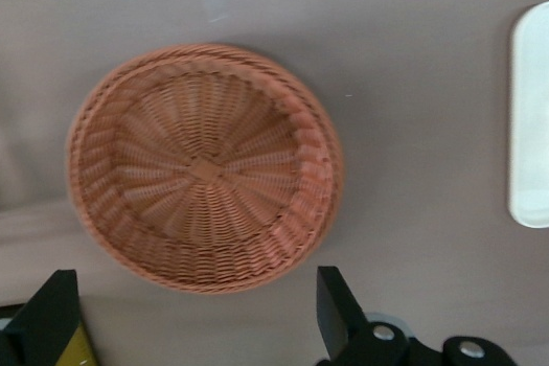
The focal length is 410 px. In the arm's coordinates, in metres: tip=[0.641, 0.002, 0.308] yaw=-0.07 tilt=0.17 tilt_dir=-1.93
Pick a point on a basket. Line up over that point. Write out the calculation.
Basket: pixel (206, 156)
Spot straight below the gripper: (225, 85)
Offset right in the picture ≈ -0.022 m
Offset up in the picture ≈ -0.083 m
Picture right, in the arm's axes = (cos(yaw), sin(yaw)) = (cos(-0.07), sin(-0.07)) = (0.998, -0.070)
Picture up, in the arm's axes = (-sin(yaw), cos(yaw)) = (0.070, 0.998)
Move = offset right × picture right + offset up × picture up = -0.022 × (0.998, -0.070) + (-0.083) × (0.070, 0.998) = (-0.028, -0.081) m
Goal = tip + move = (0.641, 0.002) + (-0.028, -0.081) = (0.613, -0.079) m
Distance to move = √((-0.028)² + (-0.081)²) = 0.086 m
Lined up before moving (within 0.02 m)? 0.086 ≥ 0.02, so no
